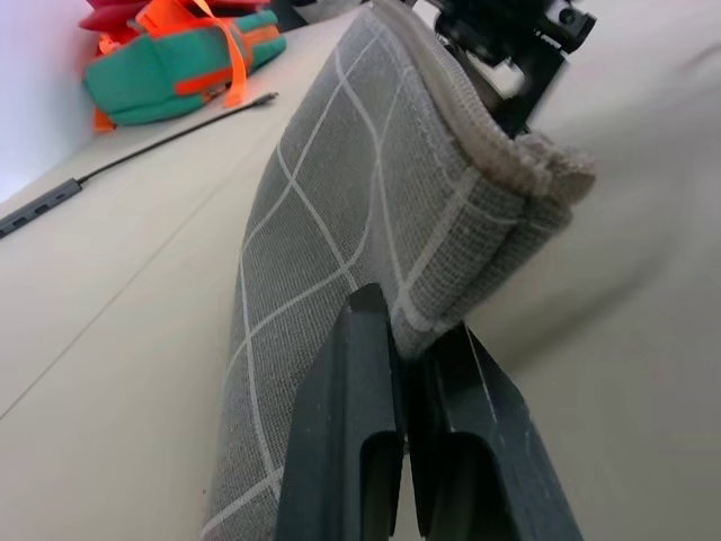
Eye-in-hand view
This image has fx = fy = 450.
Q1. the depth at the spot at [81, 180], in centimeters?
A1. 47 cm

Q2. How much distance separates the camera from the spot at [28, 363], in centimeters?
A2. 25 cm

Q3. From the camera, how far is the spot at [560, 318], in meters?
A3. 0.15 m

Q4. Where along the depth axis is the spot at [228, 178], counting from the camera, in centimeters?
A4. 35 cm

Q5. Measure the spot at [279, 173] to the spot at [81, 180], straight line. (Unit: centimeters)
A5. 41 cm

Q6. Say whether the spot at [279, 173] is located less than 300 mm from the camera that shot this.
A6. yes

